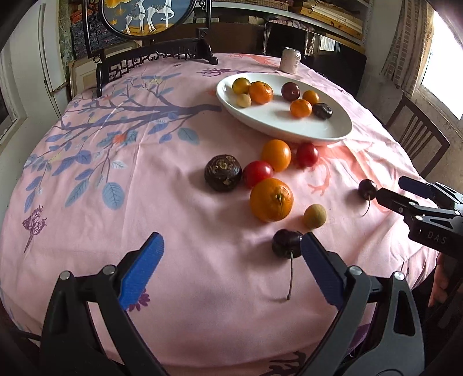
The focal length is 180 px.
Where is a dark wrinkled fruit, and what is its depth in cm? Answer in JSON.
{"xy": [222, 172], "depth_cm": 17.6}
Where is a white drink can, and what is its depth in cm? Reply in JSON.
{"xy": [290, 60], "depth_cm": 45.5}
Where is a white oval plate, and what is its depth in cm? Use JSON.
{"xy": [318, 132], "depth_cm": 26.5}
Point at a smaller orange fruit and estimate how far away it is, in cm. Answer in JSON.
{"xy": [276, 154], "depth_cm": 19.1}
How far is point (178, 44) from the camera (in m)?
0.424
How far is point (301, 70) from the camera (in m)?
0.538
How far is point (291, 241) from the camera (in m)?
0.133
